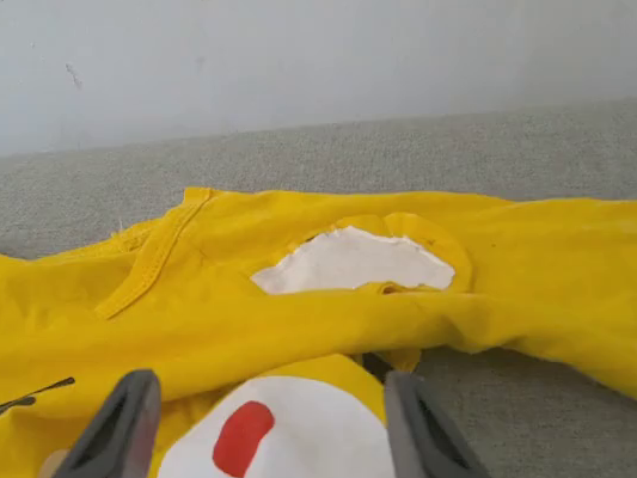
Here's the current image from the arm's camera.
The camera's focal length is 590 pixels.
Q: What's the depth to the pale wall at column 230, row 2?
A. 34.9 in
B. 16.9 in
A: B
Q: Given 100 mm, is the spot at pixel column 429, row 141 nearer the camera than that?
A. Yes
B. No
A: B
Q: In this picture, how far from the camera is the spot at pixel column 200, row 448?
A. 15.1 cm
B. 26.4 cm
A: A
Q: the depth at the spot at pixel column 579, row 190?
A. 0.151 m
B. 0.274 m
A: B
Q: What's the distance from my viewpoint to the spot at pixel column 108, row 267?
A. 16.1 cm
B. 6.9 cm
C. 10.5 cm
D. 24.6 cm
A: D
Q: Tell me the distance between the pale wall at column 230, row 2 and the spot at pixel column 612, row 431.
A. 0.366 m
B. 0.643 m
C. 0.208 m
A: A
